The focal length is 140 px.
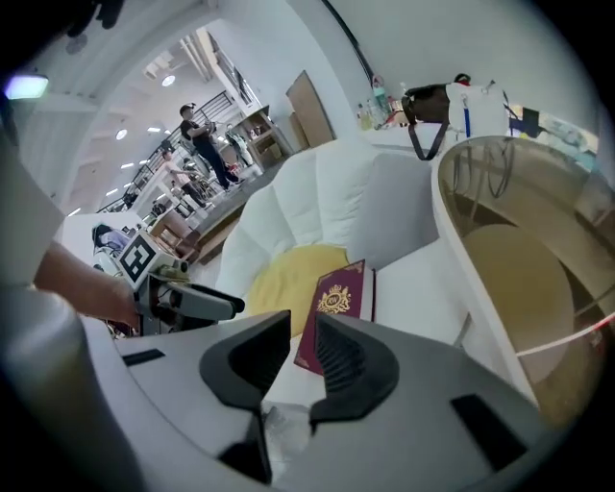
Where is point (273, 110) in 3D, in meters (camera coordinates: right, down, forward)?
(-0.478, -2.096, 1.813)

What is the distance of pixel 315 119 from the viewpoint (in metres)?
1.179

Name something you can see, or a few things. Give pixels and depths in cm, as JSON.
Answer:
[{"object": "book", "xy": [336, 308], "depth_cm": 26.7}]

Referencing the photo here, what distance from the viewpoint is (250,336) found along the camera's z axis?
2.56 inches

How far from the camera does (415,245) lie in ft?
0.789

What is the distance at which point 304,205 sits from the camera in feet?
1.883

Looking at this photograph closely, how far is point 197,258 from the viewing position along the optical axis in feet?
6.105

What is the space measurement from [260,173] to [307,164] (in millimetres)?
1798

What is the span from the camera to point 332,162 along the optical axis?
45.1 centimetres

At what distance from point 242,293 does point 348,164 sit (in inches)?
24.99

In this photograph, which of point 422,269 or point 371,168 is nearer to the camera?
point 422,269

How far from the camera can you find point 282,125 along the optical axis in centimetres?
168.5

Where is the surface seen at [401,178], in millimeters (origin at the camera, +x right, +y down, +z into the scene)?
(220, -144, 277)

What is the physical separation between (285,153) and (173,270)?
2381 millimetres

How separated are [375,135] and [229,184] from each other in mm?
2240

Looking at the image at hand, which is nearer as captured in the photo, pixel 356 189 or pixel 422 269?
pixel 422 269

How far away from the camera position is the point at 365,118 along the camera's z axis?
0.736 metres

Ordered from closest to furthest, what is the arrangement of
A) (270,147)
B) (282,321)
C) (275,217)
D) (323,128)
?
1. (282,321)
2. (275,217)
3. (323,128)
4. (270,147)
